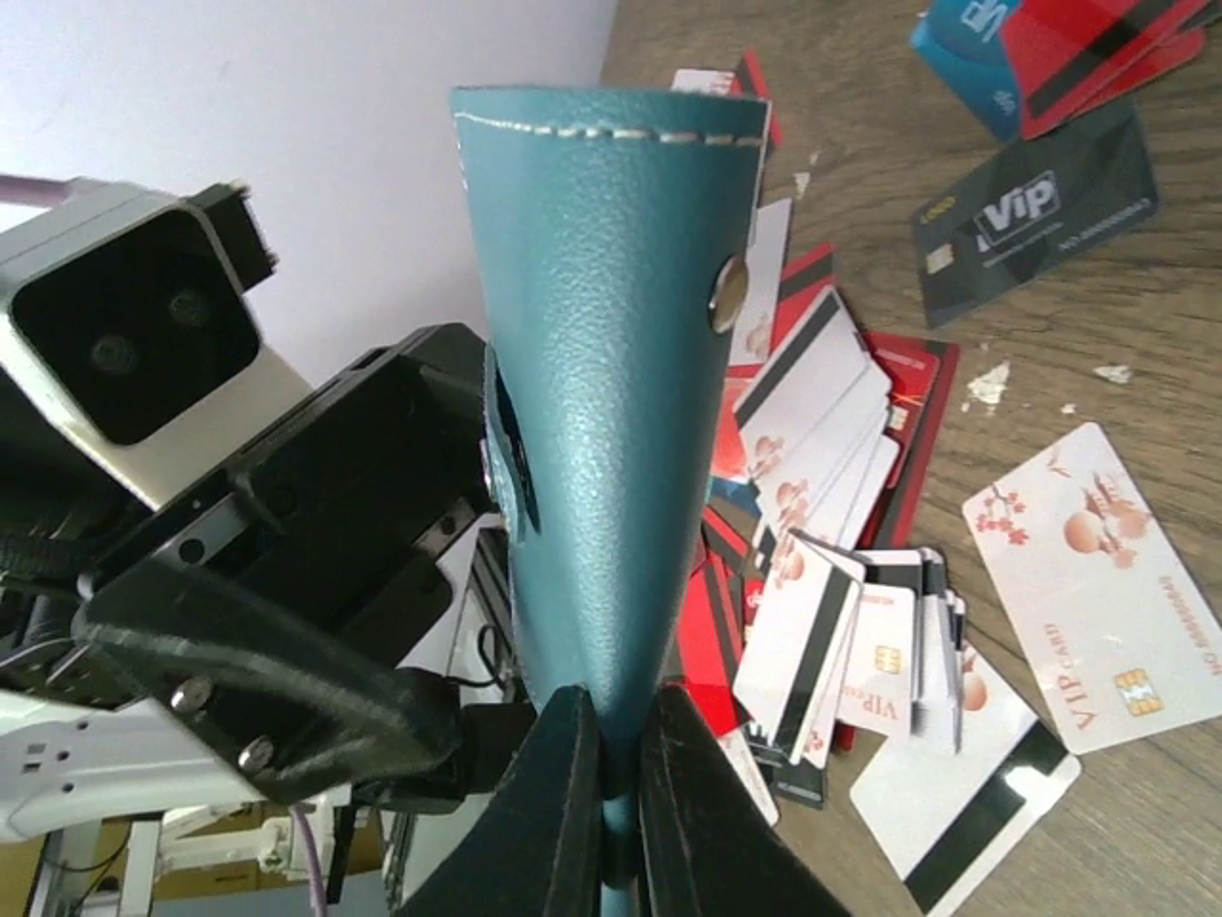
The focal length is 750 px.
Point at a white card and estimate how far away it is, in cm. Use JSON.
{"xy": [1117, 631], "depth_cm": 21.1}
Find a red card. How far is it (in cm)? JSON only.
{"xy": [1066, 48], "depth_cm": 24.6}
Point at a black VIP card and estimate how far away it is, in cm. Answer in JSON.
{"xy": [1054, 195], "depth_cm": 24.5}
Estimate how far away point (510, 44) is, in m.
0.681
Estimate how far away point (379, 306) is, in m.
0.709
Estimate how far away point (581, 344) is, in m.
0.064
